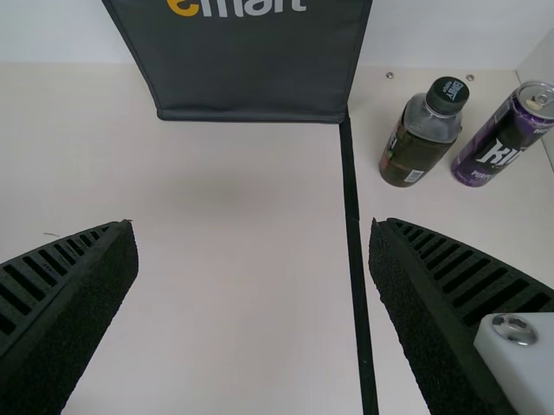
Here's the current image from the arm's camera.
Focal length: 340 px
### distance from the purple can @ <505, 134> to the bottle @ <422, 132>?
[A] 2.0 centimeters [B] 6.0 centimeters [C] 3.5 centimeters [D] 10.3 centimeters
[D]

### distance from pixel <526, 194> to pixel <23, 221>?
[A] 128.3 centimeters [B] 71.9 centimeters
[B]

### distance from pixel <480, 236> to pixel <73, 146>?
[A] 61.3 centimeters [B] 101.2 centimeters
[A]

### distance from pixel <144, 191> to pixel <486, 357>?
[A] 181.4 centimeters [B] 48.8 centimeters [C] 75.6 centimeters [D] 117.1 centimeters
[B]

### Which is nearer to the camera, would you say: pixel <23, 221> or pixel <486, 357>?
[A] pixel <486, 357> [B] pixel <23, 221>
[A]

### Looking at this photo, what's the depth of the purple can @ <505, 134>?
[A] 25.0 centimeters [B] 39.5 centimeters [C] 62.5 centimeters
[B]

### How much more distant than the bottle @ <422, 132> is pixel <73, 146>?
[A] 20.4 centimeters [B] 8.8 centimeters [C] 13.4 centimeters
[C]

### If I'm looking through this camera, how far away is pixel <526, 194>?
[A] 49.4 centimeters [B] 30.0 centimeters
[A]

